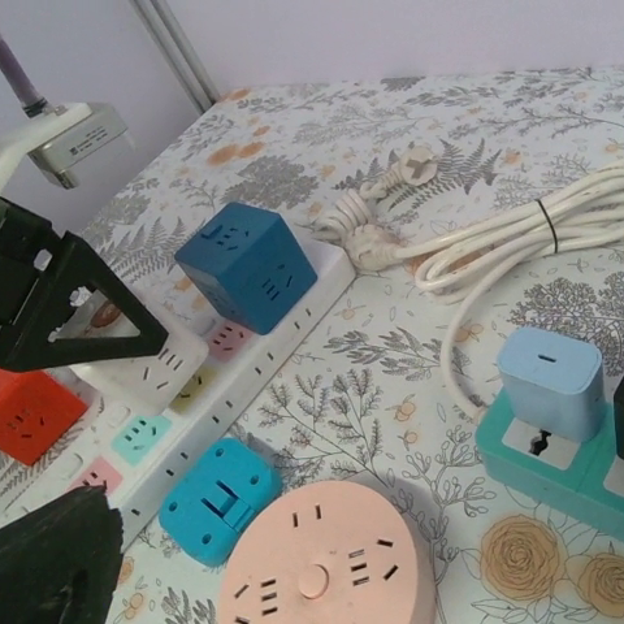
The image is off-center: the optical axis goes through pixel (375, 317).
- in camera coordinates (x right, y up, z backward), what is the position of the round pink socket? use millimetres.
= (-24, -118, -256)
- What is the camera-relative position of the light blue charger, in millimetres, with the axes x right, y up, z backward?
= (74, -26, -235)
